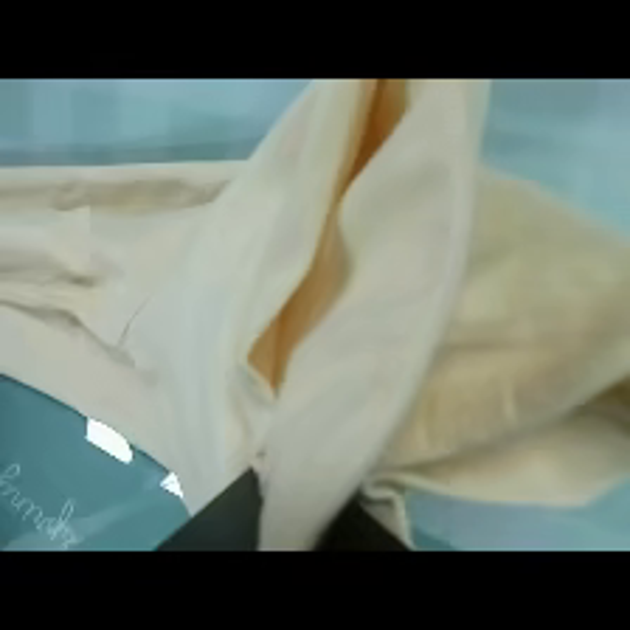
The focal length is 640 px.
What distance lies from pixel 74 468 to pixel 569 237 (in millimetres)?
358

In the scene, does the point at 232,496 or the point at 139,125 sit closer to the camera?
the point at 232,496

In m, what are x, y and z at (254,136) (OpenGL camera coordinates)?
(-0.009, 0.100, -0.302)

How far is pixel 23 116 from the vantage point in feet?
1.34

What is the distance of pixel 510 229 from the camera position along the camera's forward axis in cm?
21.6

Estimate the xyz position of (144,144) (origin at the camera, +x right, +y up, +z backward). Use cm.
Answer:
(-6.9, 11.1, -34.8)

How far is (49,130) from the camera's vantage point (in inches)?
15.59

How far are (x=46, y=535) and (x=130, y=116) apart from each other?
1.034 ft

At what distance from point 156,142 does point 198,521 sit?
251 mm

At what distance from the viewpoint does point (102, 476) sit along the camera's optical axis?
0.43 meters

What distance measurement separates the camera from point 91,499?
1.467 ft

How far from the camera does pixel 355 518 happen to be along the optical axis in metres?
0.15

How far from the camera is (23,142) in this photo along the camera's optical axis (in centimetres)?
41.2

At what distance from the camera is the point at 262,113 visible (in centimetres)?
29.7

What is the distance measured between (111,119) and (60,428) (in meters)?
0.21

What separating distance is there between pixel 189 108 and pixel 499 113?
0.519 ft

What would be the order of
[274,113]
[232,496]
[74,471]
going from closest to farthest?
1. [232,496]
2. [274,113]
3. [74,471]

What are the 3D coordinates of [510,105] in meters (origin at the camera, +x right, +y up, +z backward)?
(0.085, 0.088, -0.231)

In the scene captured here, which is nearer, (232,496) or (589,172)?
(232,496)

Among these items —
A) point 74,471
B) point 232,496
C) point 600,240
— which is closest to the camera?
point 232,496

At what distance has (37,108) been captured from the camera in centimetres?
39.9

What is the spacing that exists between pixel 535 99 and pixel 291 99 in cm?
10.5

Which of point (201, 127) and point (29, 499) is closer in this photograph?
point (201, 127)
